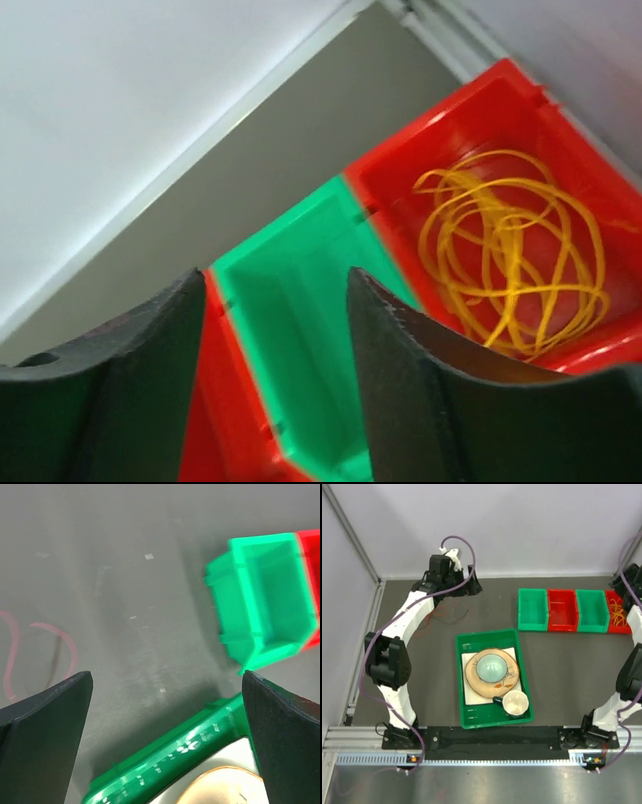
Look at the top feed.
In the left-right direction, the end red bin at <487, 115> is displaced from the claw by 133 millimeters right.
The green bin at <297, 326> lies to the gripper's right.
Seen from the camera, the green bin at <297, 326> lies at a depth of 366 millimeters.
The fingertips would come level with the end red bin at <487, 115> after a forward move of 149 millimeters.
